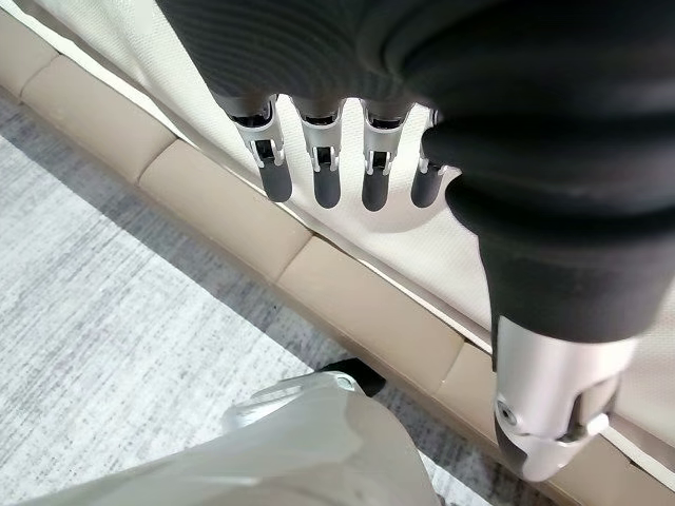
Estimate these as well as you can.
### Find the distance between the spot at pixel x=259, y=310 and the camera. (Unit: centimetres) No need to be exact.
64 centimetres.

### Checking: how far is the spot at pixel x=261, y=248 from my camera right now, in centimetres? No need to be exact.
Depth: 42 centimetres.

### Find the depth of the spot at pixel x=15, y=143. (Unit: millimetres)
The camera is 709 millimetres from the spot at pixel x=15, y=143.

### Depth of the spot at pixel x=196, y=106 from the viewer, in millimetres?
About 381 millimetres.

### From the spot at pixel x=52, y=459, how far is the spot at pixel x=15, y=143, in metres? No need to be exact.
Approximately 0.66 metres.

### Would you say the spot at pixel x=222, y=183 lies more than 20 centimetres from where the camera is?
yes

